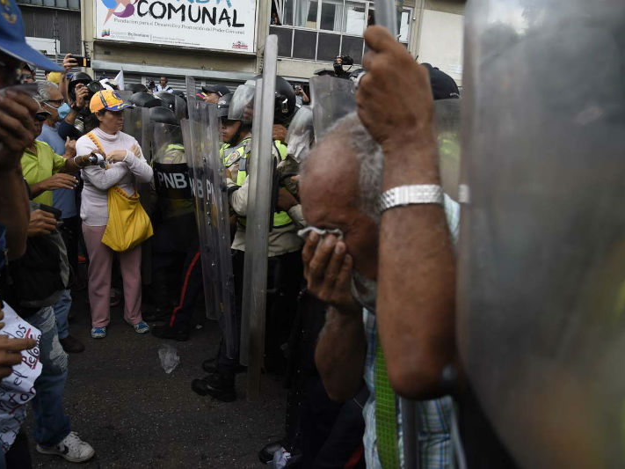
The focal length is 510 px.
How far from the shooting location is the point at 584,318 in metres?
0.49

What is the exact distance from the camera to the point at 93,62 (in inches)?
769

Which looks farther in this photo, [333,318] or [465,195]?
[333,318]

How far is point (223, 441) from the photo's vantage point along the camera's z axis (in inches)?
126

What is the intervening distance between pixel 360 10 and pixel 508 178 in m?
23.5

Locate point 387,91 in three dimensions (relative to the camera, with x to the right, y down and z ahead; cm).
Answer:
(11, -22, 77)

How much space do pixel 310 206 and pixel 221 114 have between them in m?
3.29

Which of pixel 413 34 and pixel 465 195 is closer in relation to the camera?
pixel 465 195

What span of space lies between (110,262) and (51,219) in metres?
1.97

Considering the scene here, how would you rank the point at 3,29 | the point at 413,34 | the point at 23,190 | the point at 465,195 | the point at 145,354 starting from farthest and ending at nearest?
the point at 413,34 → the point at 145,354 → the point at 23,190 → the point at 3,29 → the point at 465,195

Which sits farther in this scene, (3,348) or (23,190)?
(23,190)

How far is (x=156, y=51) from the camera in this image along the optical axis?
20171 millimetres

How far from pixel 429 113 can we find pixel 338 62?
5519 millimetres

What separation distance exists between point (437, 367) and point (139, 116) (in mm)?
4918

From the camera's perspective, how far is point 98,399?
351 cm

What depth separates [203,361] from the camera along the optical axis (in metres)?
4.21

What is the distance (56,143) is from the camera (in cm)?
451

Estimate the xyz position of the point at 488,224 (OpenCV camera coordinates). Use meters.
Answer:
(0.19, -0.01, 0.56)

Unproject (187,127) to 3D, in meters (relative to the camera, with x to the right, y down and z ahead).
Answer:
(-0.87, -0.75, 3.55)

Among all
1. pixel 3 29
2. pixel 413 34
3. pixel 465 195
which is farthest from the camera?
pixel 413 34

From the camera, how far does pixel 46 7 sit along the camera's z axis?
20.7 meters

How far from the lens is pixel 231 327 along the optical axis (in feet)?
11.2

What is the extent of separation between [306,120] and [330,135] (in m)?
2.32
